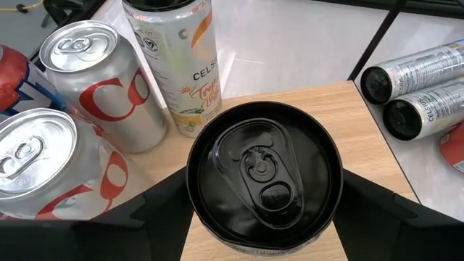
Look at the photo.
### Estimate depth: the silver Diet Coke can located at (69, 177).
5.0 inches.

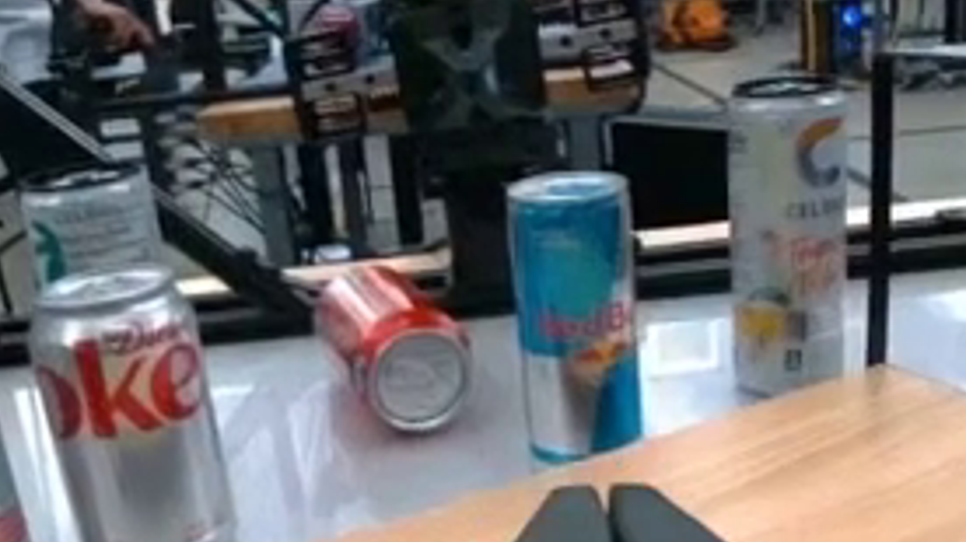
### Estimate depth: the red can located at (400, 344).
22.3 inches.

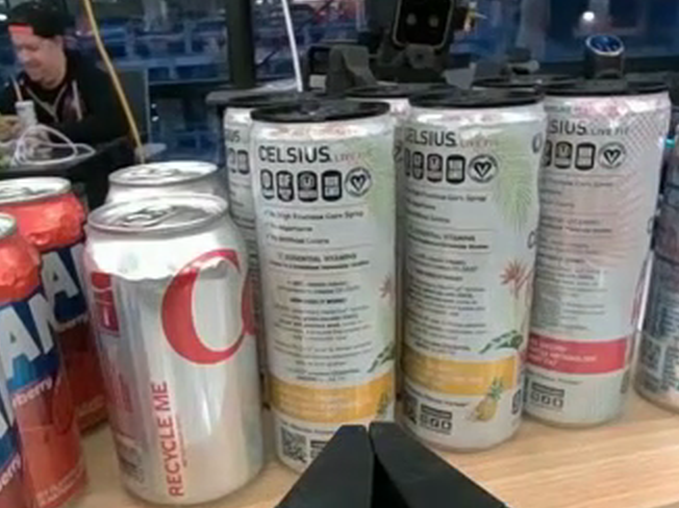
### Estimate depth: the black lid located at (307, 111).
10.0 inches.

